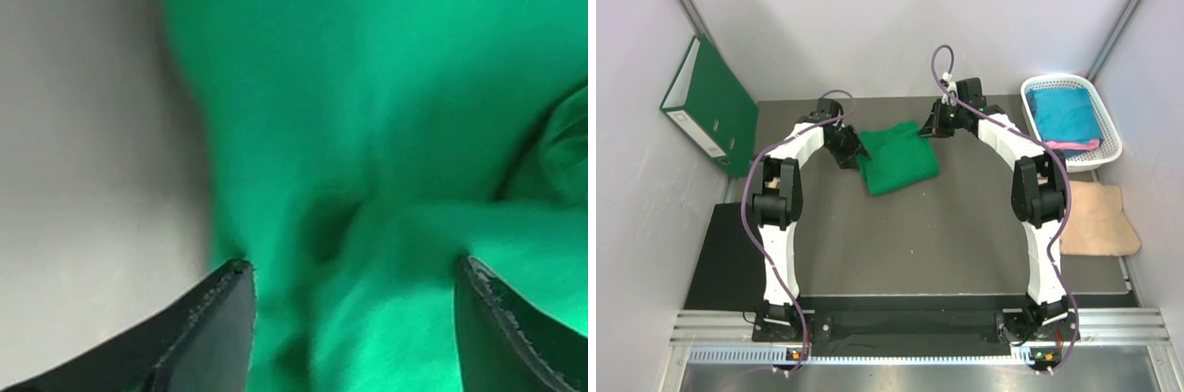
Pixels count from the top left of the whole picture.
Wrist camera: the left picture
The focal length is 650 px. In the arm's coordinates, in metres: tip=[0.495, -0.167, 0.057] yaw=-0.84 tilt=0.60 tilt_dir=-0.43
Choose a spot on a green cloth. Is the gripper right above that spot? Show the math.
Green cloth: at (472, 40)
Where the gripper would land: (318, 237)
Error right in the image ≈ 0.050 m
Error up in the image ≈ 0.036 m
Image right, in the arm's axes = (cos(yaw), sin(yaw)) = (cos(-0.84), sin(-0.84)) = (0.667, -0.745)
Image up, in the arm's axes = (-sin(yaw), cos(yaw)) = (0.745, 0.667)
Move = error right * image right + error up * image up = 0.050 * (0.667, -0.745) + 0.036 * (0.745, 0.667) = (0.060, -0.013) m
New position = tip + move = (0.495, -0.167) + (0.060, -0.013) = (0.555, -0.180) m
Length of the move = sqrt(0.060^2 + (-0.013)^2) = 0.061 m
Lined up (within 0.02 m)? 0.061 >= 0.02, so no
